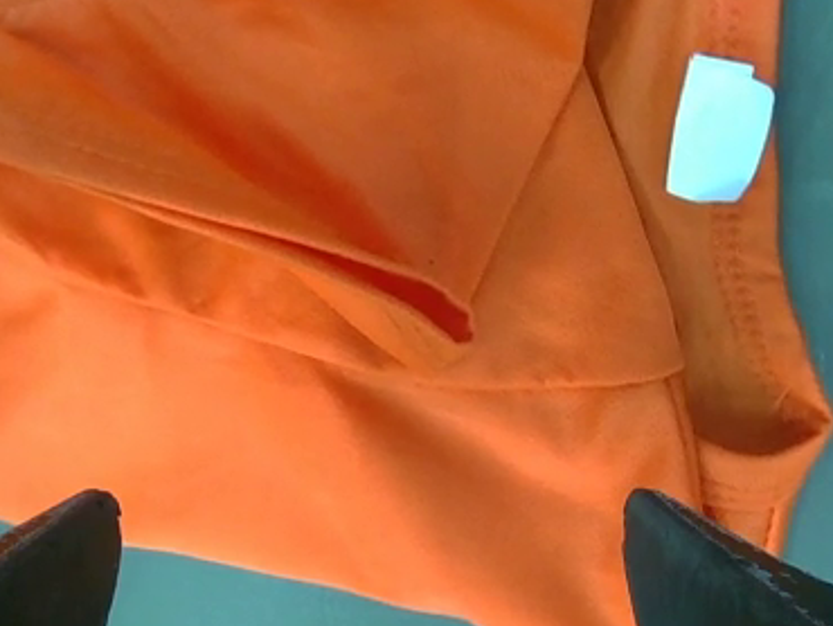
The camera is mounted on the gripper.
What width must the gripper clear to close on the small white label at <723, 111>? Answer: Around 1.7 centimetres
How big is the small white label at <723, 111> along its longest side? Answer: Around 2.7 centimetres
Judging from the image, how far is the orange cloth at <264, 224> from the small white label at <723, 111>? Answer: Around 9.3 centimetres
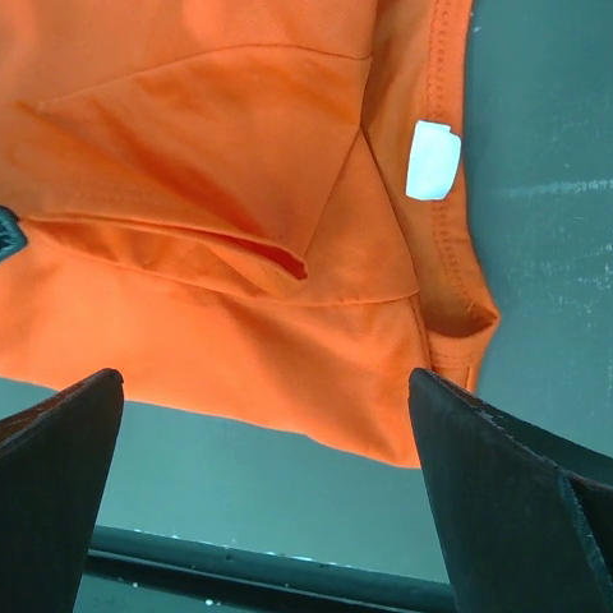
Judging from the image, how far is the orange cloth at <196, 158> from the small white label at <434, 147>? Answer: Around 9.4 centimetres
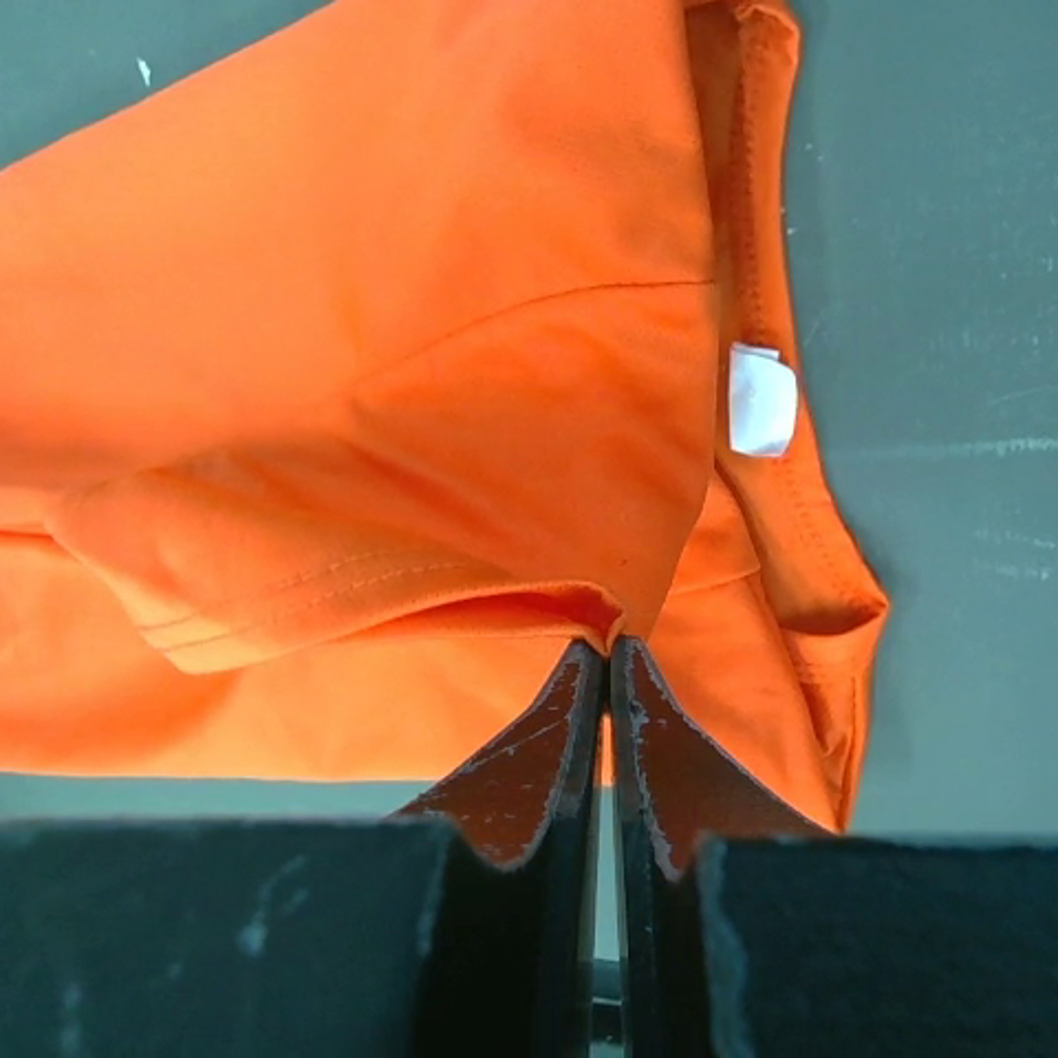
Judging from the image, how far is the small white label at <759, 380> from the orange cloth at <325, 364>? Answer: Around 11.9 centimetres
